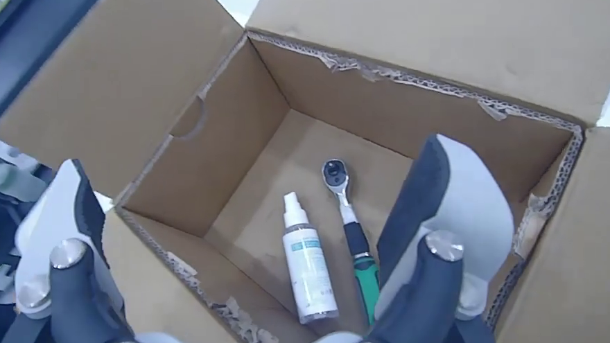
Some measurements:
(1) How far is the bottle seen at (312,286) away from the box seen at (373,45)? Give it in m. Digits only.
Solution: 0.234
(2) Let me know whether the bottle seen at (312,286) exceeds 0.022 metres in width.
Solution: yes
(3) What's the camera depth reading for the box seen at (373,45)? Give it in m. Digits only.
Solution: 0.281
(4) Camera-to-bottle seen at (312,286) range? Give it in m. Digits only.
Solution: 0.330
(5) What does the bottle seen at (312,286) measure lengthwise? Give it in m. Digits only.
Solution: 0.129
